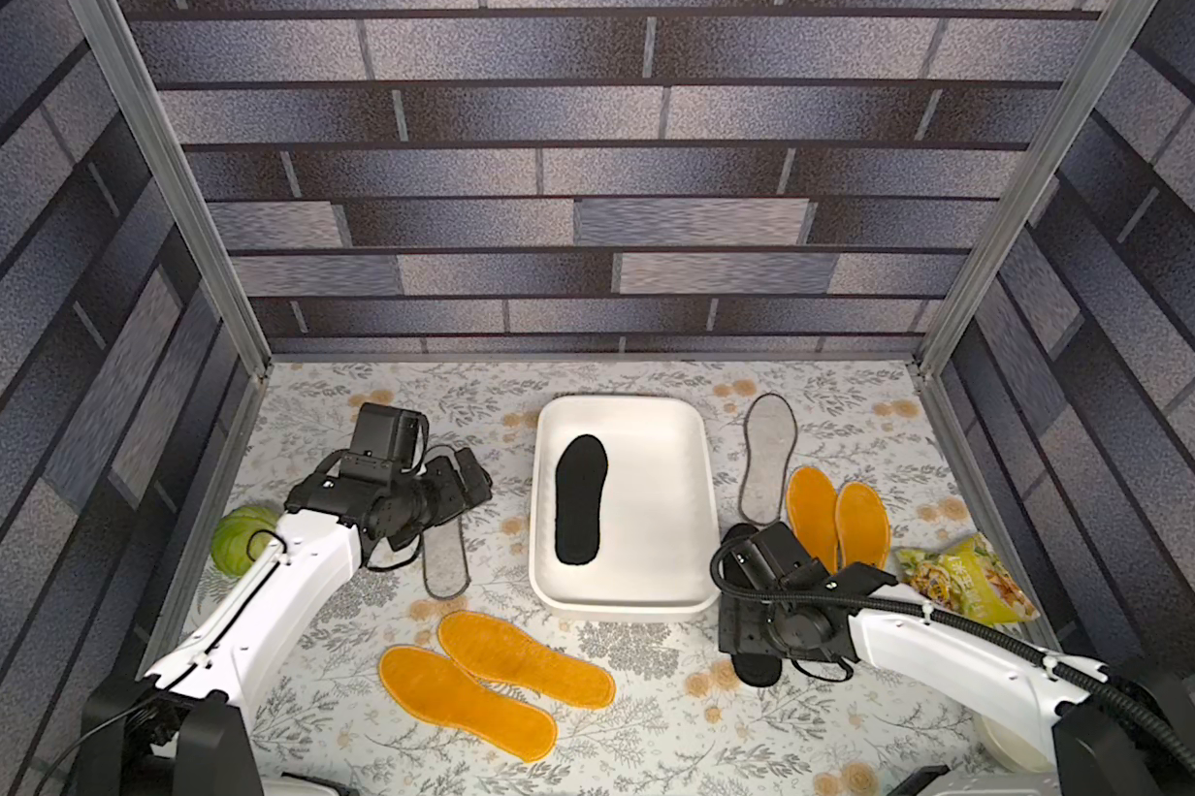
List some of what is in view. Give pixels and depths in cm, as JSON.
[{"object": "orange fuzzy insole", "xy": [484, 648], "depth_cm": 90.1}, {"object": "orange fuzzy insole", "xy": [424, 684], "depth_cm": 87.2}]
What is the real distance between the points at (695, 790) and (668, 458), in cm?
46.7
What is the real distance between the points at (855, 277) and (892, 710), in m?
0.667
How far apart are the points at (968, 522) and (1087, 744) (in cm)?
67.6
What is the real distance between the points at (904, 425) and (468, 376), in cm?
72.9
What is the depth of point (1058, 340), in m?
0.956
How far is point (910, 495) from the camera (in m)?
1.055
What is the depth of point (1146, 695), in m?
0.444
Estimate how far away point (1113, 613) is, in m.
0.864
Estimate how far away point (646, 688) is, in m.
0.879
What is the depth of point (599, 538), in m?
0.986
